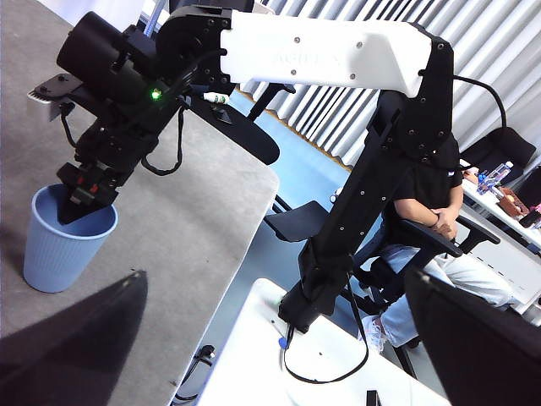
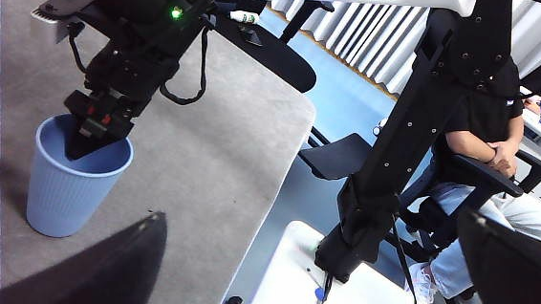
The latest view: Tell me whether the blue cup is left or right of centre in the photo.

Left

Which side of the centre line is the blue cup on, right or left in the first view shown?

Left

